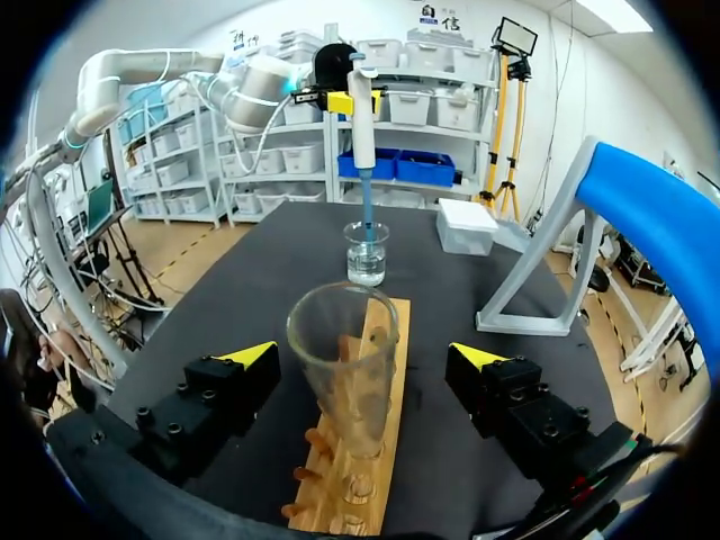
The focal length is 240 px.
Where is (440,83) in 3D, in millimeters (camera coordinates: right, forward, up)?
(618, 1463, 1464)

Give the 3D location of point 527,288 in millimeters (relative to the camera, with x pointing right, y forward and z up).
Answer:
(289, 350, -46)

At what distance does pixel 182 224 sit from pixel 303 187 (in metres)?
1.820

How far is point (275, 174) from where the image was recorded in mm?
1835

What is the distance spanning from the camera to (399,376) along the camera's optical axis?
0.510 feet

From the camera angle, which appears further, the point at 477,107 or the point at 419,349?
the point at 477,107

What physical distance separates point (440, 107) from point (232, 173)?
1.870 metres

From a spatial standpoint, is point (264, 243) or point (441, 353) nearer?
point (441, 353)

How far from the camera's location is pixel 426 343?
275mm

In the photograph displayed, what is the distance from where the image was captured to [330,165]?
67.33 inches

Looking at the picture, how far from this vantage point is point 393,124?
4.662ft

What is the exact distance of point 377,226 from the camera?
351 mm

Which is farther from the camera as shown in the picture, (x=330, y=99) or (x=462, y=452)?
(x=330, y=99)

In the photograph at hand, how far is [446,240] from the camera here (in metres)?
0.434

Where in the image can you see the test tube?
(343,371)

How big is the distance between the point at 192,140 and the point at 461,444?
9.227 ft

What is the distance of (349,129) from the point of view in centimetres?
189.2

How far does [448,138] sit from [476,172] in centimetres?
40.0
